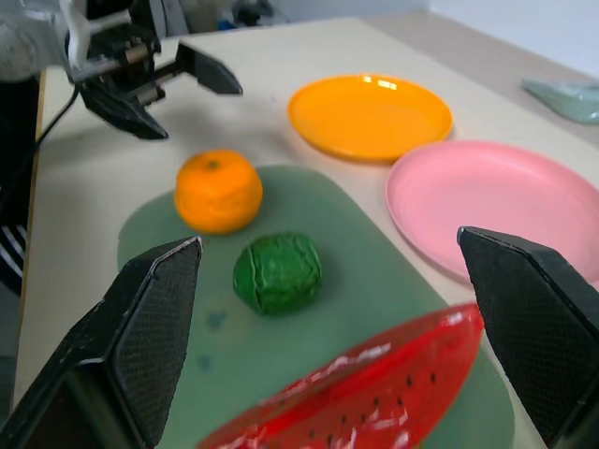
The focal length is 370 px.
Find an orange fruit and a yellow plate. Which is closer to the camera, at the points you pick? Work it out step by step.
Orange fruit: at (219, 184), depth ≈ 27.8 cm
Yellow plate: at (358, 117), depth ≈ 46.5 cm
Comparison: 27.8 < 46.5
Answer: orange fruit
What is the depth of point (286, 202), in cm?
34.6
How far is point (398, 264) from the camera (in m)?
0.295
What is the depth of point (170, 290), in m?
0.077
